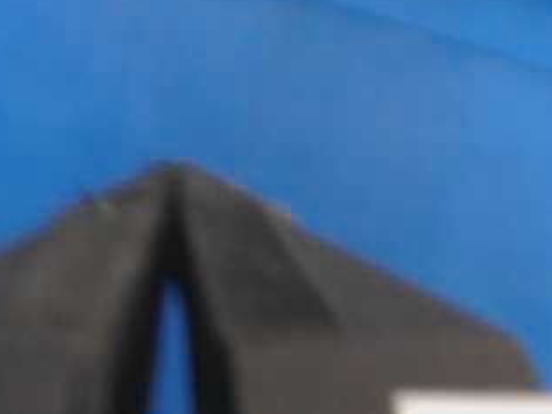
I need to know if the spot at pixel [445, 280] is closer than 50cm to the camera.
Yes.
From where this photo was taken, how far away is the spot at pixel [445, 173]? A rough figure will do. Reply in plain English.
The z-distance from the camera to the spot at pixel [445, 173] is 25cm.
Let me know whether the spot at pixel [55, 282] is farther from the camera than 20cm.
No.
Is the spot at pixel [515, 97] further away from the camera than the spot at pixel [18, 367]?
Yes.
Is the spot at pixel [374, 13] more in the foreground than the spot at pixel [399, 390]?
No.
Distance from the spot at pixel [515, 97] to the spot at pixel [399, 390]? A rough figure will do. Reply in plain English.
The segment joining the spot at pixel [399, 390] and the spot at pixel [515, 97] has a length of 20cm.
